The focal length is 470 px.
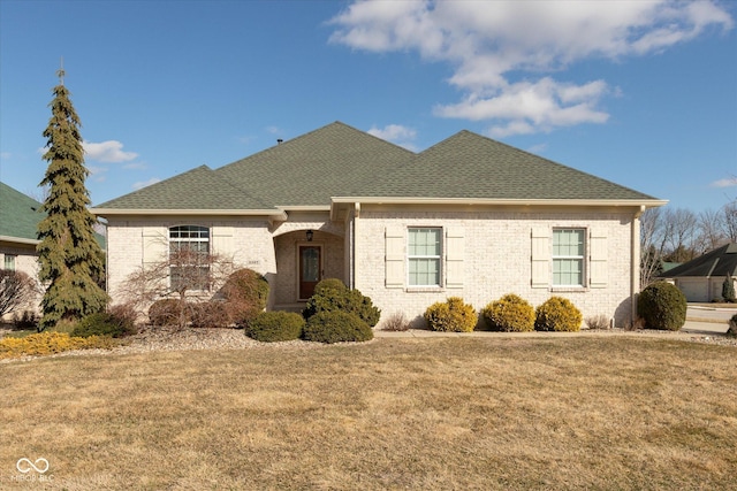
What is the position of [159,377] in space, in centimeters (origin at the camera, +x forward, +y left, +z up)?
(748, 335, -212)

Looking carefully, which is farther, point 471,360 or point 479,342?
point 479,342

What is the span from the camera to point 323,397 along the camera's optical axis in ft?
20.7

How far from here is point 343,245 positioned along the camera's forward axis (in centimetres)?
1800

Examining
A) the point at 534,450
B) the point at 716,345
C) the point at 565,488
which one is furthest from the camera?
the point at 716,345

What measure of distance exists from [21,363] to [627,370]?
10927mm

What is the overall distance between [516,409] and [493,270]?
743 cm

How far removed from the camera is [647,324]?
12883 mm

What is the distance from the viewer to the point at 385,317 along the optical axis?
12.7 meters

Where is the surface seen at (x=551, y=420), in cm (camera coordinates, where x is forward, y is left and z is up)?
(538, -210, -202)

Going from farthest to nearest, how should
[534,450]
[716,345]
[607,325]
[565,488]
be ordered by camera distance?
1. [607,325]
2. [716,345]
3. [534,450]
4. [565,488]

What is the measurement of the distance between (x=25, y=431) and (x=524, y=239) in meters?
11.5

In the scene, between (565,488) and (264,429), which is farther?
(264,429)

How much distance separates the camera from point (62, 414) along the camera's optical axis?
18.5ft

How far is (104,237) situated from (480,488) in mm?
26850

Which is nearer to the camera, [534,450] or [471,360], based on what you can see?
[534,450]

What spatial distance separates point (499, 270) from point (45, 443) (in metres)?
10.8

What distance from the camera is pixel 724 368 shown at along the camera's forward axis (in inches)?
320

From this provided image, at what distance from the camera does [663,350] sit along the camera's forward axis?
32.2ft

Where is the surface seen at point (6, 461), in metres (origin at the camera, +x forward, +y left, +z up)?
(4.30, 3.34, -1.99)

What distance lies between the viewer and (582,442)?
4.72 meters

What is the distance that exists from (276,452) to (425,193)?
362 inches

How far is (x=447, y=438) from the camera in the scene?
15.8 ft
